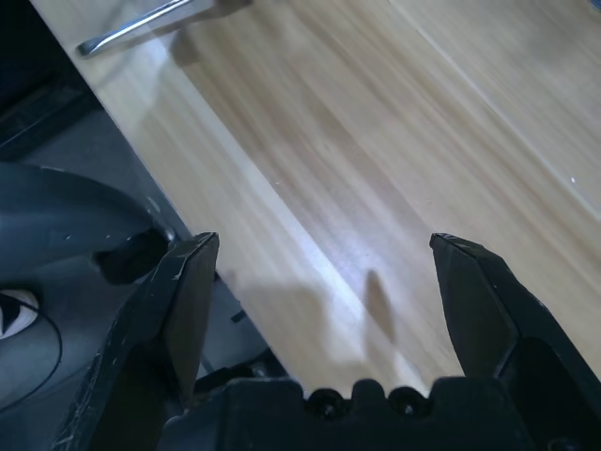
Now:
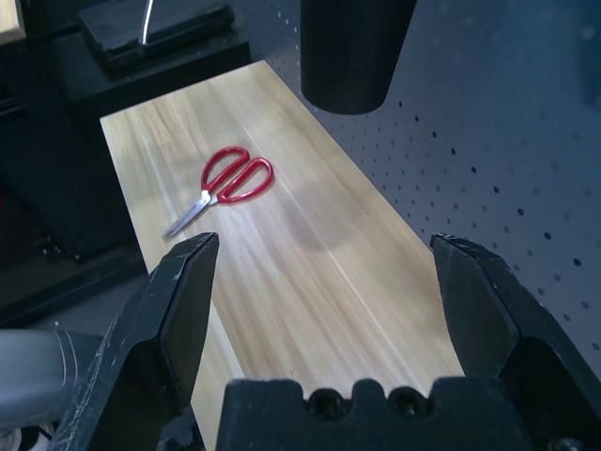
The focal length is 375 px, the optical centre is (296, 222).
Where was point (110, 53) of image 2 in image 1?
out of view
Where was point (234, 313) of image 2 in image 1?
[216, 74]
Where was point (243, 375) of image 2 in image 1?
[252, 161]
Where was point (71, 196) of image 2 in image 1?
out of view
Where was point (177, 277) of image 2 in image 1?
on the gripper
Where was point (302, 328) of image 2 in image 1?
[332, 80]
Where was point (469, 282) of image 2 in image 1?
on the gripper
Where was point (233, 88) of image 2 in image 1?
out of view
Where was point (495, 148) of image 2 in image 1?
out of view
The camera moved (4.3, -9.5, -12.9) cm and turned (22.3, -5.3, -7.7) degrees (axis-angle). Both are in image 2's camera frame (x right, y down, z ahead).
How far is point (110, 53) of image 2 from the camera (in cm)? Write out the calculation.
Match in image 1: out of view, so can't triangulate
Depth by eye ≈ 79.4 cm
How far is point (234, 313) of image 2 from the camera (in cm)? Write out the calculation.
Match in image 1: (216, 74)
Lens distortion: small
Without the rotation = (216, 74) rotated by (-22.3, 5.3, 7.7) degrees = (266, 221)
Shift in y = 221 - 313 = -92 px
Pixels from centre = 221 - 222 = -1 px
Depth = (focal length × move down - pixels from centre × move ahead) / shift = (375 × (-9.5) - (-1) × (-12.9)) / (-92) = (-3562.5 - 12.9) / (-92) = -3575.4 / (-92) = 38.9 cm
